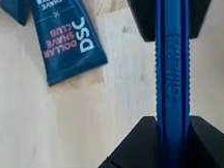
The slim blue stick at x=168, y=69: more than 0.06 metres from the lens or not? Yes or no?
yes
